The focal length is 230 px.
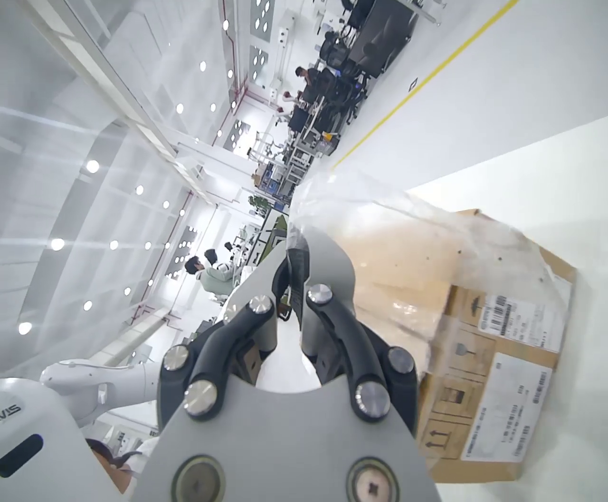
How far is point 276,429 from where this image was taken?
51 mm

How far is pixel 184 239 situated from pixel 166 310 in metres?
2.19

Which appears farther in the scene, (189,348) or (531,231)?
(531,231)

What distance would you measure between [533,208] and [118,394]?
2.790 ft

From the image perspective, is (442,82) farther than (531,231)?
Yes

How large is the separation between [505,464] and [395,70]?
13.236ft

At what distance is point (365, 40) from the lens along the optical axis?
3.06 meters

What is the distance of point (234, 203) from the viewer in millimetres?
6689

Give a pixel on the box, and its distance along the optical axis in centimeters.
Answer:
(498, 342), 18.1 centimeters

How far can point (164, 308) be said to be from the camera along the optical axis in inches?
266.36

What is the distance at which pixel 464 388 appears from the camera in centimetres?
17.4

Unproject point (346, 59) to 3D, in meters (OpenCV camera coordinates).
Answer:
(0.845, -2.955, 3.502)

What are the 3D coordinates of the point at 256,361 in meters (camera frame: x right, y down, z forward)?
(-0.014, 0.044, 0.082)

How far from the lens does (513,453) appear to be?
0.595 ft

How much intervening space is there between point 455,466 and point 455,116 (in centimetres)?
193.6

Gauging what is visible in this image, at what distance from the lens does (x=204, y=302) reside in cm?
670.1

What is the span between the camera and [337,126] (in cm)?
449.9

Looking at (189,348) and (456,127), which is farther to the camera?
(456,127)
